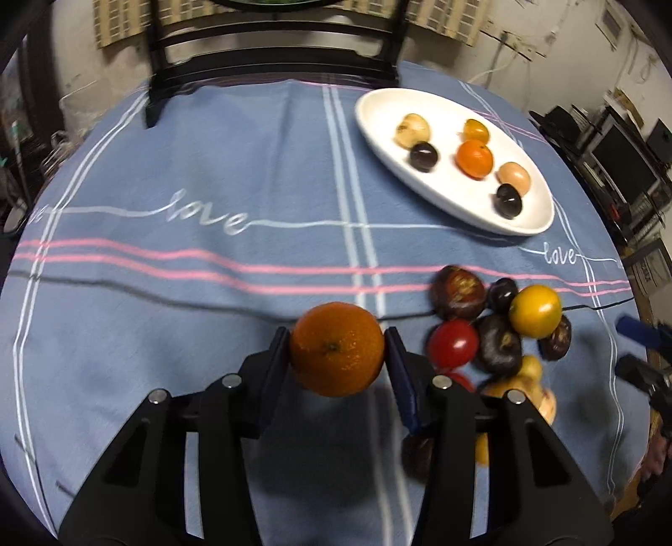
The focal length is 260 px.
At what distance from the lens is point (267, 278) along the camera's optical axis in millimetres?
160

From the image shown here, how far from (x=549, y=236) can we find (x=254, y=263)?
0.314m

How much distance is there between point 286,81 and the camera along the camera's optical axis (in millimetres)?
303

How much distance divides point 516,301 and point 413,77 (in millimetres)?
455

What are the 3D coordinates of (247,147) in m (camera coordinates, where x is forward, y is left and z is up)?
(0.214, 0.083, 0.111)

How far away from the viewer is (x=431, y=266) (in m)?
0.184

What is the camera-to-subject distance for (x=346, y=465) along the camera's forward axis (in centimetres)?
11.2

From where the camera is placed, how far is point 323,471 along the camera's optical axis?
0.107 m

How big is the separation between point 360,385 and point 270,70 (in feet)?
1.283

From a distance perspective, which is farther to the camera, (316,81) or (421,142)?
(316,81)

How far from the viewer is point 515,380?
0.380 ft

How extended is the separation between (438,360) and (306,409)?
81mm

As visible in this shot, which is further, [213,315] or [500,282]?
[500,282]

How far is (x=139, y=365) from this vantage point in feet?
0.360

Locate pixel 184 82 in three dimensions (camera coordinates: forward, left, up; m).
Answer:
(0.260, 0.225, 0.272)

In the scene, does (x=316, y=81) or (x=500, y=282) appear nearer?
(x=500, y=282)

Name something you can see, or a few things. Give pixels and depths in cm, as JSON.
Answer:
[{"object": "white oval plate", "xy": [378, 109], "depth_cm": 25.9}, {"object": "blue tablecloth", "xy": [210, 139], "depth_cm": 21.6}]

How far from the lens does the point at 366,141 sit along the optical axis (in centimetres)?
24.6
